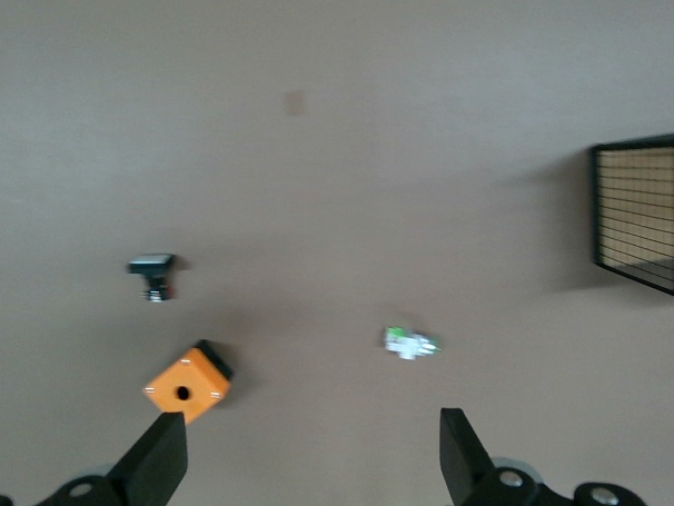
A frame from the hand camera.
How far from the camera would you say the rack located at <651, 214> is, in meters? around 0.497 m
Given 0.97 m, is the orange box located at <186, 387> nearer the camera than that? yes
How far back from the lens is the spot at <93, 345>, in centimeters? around 61.5 cm
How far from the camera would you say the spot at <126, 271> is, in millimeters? around 592 mm
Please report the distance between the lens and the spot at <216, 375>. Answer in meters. around 0.572 m
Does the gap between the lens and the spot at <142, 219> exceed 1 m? no
